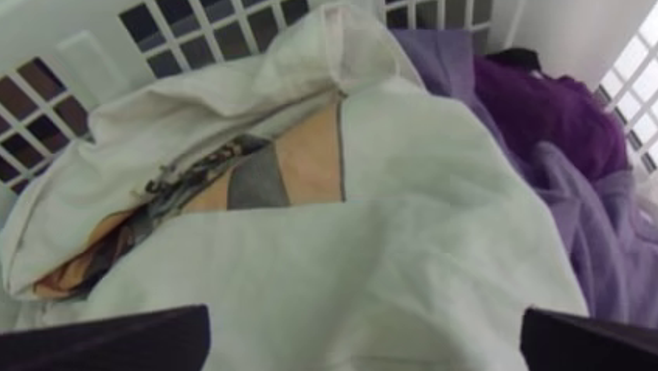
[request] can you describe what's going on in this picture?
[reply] a gripper's camera is looking down into a white plastic basket with a grid of holes in its sides. inside is a rumpled pile of fabric, with a big pale piece that has an orange and dark printed design on top and some purple cloth off to the right. two dark gripper fingers poke in at the bottom corners.
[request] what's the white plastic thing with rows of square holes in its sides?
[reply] a laundry basket
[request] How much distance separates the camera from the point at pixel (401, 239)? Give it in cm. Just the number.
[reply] 21.6
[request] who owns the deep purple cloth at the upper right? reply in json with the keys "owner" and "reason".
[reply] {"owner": null, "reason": "can't tell who it belongs to from a photo"}
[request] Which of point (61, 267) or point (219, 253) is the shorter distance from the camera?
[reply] point (219, 253)
